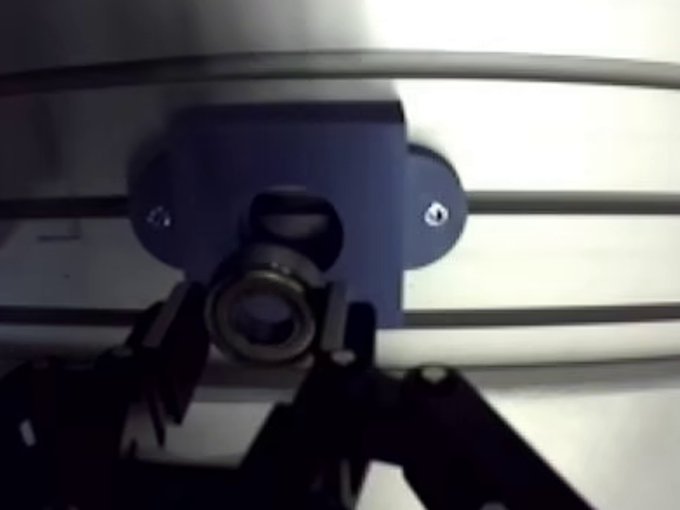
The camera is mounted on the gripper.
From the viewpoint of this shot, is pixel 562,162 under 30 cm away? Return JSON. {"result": true}
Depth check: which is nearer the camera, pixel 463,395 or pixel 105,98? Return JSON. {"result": "pixel 463,395"}
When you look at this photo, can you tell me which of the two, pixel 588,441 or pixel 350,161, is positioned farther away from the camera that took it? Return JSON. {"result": "pixel 588,441"}
